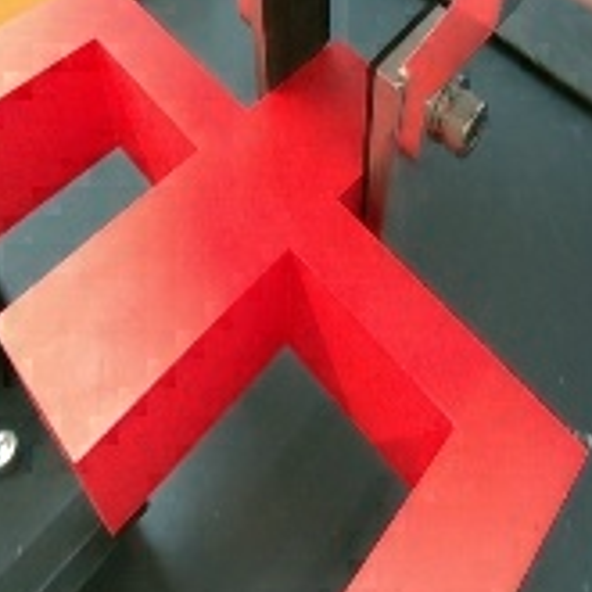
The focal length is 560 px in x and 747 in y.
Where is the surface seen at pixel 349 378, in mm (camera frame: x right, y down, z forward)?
(13, 14, 132)

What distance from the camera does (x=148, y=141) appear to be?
0.16 metres

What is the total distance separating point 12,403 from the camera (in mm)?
202

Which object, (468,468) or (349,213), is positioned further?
(349,213)

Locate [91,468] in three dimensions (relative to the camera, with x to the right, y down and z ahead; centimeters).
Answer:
(-3.9, 2.5, 10.8)

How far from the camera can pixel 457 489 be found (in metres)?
0.10

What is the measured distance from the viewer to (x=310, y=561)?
18.8 cm

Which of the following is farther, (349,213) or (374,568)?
(349,213)

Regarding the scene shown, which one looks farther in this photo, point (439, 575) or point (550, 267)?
point (550, 267)

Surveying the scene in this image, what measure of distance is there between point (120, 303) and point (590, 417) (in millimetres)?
185

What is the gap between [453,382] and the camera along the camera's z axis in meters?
0.11

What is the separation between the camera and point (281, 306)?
0.443 ft

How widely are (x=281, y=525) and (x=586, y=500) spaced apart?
111 mm

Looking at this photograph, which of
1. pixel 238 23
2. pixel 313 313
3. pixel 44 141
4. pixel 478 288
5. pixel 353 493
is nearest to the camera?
pixel 313 313

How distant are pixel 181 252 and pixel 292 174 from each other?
31 millimetres

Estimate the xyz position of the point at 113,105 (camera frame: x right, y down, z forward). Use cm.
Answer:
(-5.5, -4.3, 16.8)

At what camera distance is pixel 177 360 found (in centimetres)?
11.3

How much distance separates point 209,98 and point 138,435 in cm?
7.0

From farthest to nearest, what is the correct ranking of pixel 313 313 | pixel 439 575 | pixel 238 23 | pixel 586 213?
pixel 238 23 → pixel 586 213 → pixel 313 313 → pixel 439 575

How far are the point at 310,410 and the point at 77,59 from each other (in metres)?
0.12

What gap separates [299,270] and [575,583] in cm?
13.6

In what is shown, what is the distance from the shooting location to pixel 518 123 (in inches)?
11.66

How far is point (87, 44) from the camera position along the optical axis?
0.16 m
